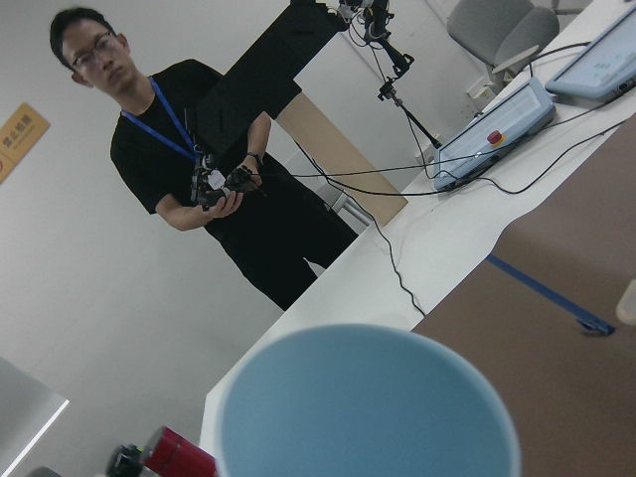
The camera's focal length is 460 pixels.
<question>I need to know: is point (402, 268) over 70cm from the camera?
a: No
b: Yes</question>
<answer>b</answer>
<question>Of the two, point (263, 239) and point (423, 191), which is closest to the camera?
a: point (423, 191)
b: point (263, 239)</question>
<answer>a</answer>
<question>Need the farther of the operator located at (174, 149) and point (316, 17) from the camera.
a: the operator located at (174, 149)
b: point (316, 17)</question>
<answer>a</answer>
